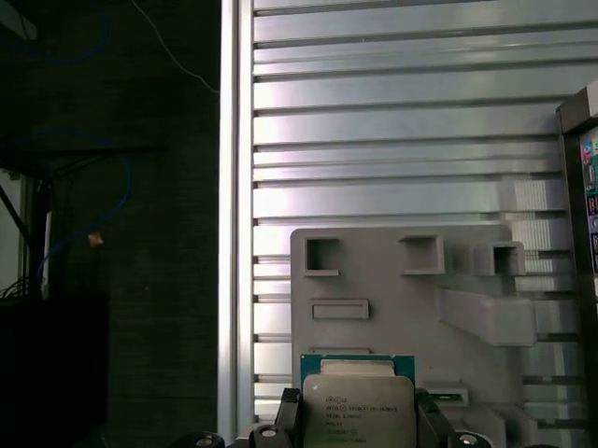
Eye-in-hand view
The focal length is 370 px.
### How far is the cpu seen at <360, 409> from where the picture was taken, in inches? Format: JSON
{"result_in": 5.7}

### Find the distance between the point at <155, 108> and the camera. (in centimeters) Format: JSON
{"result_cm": 137.7}

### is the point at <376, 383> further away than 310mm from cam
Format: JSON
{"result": false}

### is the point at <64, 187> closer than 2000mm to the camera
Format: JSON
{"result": true}

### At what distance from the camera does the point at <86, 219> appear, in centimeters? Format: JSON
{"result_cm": 134.9}

